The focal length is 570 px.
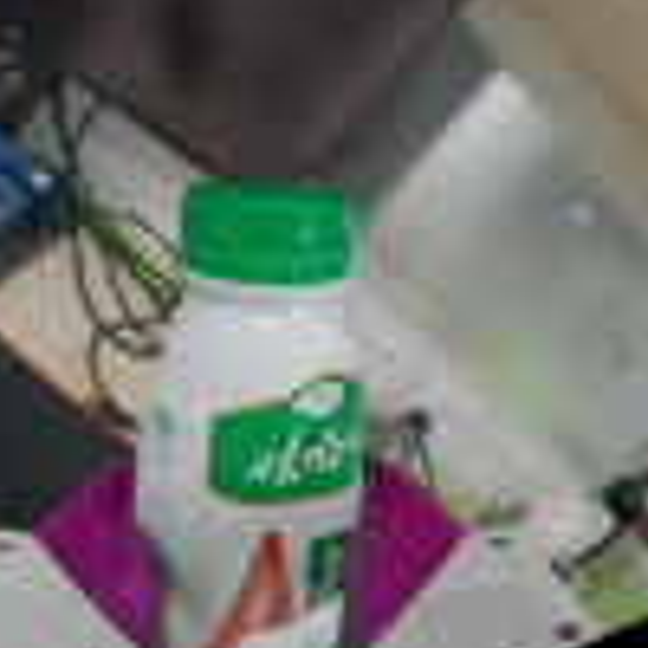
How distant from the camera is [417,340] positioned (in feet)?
2.054

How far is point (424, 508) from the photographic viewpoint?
0.116m

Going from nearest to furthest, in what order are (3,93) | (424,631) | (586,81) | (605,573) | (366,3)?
(424,631)
(366,3)
(3,93)
(586,81)
(605,573)

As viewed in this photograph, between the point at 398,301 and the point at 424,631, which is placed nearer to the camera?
the point at 424,631

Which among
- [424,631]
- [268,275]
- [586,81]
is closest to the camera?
[424,631]

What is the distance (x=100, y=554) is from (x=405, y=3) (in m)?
0.470

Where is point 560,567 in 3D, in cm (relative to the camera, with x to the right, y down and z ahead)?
(30.0, 31.2, 61.0)

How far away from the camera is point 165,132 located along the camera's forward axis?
17.69 inches

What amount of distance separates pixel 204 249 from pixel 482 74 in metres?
0.526

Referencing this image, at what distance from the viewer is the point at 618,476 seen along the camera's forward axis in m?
0.742

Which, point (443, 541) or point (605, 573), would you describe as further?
point (605, 573)

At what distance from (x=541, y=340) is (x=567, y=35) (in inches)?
13.68

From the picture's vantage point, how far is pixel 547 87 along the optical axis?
530 millimetres

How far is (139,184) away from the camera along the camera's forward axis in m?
0.552

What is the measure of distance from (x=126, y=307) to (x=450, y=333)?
359 millimetres

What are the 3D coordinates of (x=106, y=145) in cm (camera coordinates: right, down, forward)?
(-22.3, -18.1, 53.3)

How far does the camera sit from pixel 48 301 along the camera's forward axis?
0.442 metres

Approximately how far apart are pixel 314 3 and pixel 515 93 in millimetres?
246

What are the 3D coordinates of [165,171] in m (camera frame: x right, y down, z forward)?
(-0.161, -0.153, 0.546)

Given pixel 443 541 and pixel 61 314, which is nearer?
pixel 443 541

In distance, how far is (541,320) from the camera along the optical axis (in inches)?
25.25

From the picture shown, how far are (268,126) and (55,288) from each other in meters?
0.239

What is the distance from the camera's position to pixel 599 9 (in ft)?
1.180
